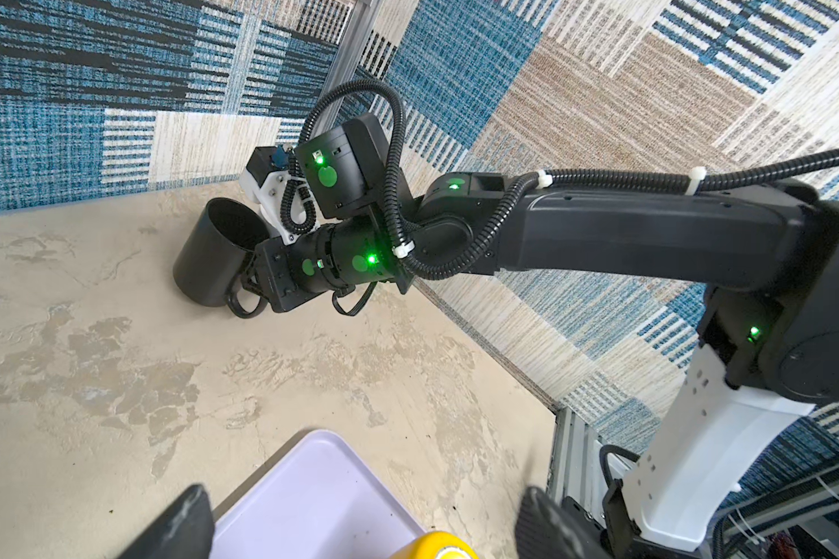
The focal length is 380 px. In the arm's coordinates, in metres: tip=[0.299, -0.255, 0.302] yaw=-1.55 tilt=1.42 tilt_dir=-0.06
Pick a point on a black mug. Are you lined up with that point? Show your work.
Black mug: pixel (215, 256)
Where the gripper would land if lowered vertically: below the image
Offset right in the image ≈ -0.100 m
Offset up in the image ≈ 0.305 m
Image right, in the arm's axes = (cos(yaw), sin(yaw)) = (cos(-1.55), sin(-1.55)) = (0.021, -1.000)
Image up, in the arm's axes = (-sin(yaw), cos(yaw)) = (1.000, 0.021)
Move = offset right × image right + offset up × image up = -0.100 × (0.021, -1.000) + 0.305 × (1.000, 0.021) = (0.303, 0.106) m
Target = tip + move = (0.299, -0.255) + (0.303, 0.106) = (0.602, -0.149) m
Distance to move = √(0.303² + 0.106²) = 0.321 m
Lined up (within 0.02 m)? 0.321 ≥ 0.02, so no
